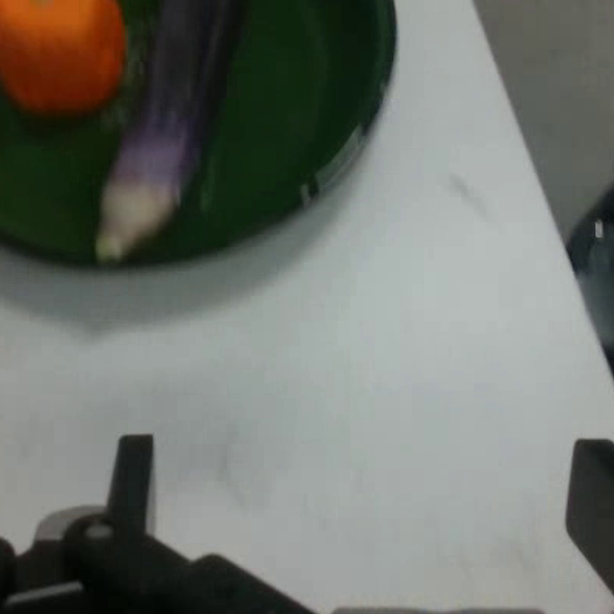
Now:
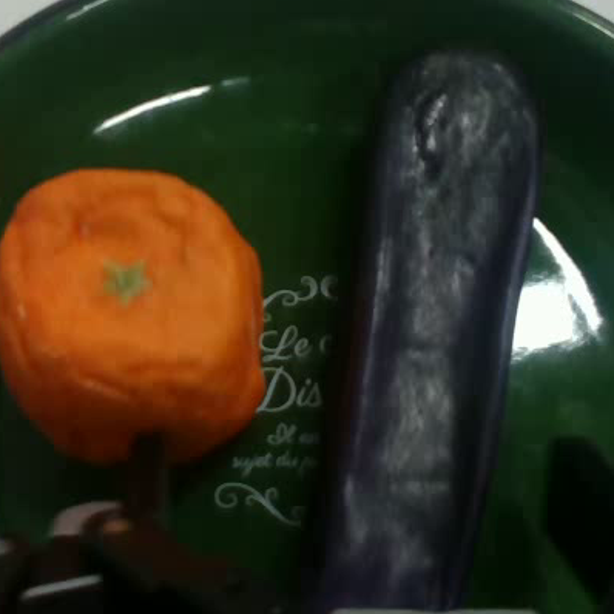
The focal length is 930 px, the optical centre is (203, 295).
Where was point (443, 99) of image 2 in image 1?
out of view
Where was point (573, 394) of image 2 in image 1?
[278, 63]
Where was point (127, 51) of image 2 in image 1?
out of view
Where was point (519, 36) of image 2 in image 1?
out of view
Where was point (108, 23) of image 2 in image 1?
out of view
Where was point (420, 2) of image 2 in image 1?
out of view
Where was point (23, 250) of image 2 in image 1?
out of view
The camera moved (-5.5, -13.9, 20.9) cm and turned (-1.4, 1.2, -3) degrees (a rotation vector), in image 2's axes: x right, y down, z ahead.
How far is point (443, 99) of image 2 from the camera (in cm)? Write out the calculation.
Match in image 1: out of view, so can't triangulate
Estimated depth ~ 20.9 cm
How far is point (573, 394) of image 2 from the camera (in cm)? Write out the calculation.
Match in image 1: (278, 63)
Lens distortion: small
Without the rotation = (278, 63) rotated by (1.4, -1.2, 3) degrees = (272, 43)
Shift in y = 43 - 394 = -351 px
Pixels from centre = 43 - 295 = -252 px
Depth = (focal length * move down - pixels from centre * move ahead) / shift = (930 * (-13.9) - (-252) * 20.9) / (-351) = (-12927 - (-5266.8)) / (-351) = -7660.2 / (-351) = 21.8 cm
